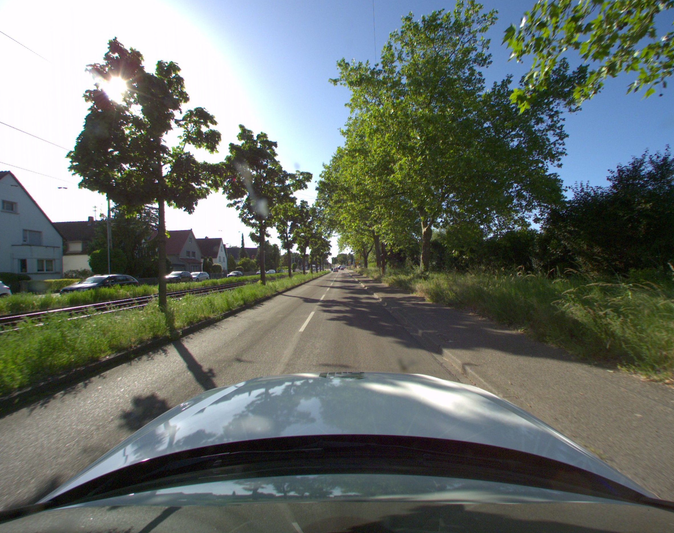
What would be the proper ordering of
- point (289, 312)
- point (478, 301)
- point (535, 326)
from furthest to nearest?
point (289, 312)
point (478, 301)
point (535, 326)

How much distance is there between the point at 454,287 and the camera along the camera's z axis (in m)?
8.34

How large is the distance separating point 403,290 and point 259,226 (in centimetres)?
975

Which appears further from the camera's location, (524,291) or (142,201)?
(142,201)

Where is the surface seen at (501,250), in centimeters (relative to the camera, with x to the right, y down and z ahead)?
(1047, -98, 1757)

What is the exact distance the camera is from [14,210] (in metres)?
27.8

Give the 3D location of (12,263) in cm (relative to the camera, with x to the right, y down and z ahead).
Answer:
(-2994, -28, 2560)

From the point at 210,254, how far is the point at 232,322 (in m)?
65.0

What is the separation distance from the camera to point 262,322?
777cm

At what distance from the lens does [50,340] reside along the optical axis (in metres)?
4.16

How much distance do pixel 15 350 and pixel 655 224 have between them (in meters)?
16.3

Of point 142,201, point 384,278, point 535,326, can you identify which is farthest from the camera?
point 384,278

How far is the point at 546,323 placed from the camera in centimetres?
502

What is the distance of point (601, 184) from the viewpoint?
40.2 feet

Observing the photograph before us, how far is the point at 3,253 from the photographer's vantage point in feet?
82.2

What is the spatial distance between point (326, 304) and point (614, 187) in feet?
38.6

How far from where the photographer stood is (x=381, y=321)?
7.62 m

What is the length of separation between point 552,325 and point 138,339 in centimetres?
738

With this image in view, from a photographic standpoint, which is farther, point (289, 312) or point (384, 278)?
point (384, 278)

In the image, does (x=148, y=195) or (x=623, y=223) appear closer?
(x=148, y=195)

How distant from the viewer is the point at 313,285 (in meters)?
23.6

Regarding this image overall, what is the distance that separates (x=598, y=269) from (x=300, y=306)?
38.7 feet

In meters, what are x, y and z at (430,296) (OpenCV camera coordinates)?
(3.54, 1.12, 10.50)
